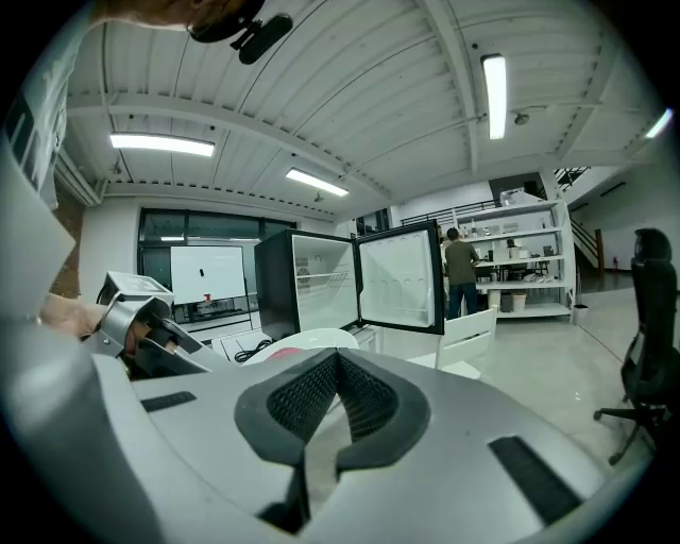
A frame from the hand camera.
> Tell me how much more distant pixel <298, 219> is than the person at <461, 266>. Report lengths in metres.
2.28 metres.
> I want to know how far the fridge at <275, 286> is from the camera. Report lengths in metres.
0.63 metres.
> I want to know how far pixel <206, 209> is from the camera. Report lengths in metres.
2.63 metres.
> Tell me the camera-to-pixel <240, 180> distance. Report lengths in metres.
2.37 metres.
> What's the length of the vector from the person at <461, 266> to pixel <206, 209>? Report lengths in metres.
4.52 metres.
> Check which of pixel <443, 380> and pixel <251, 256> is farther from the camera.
Pixel <251, 256>.
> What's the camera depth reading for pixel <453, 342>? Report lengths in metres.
0.59 metres.
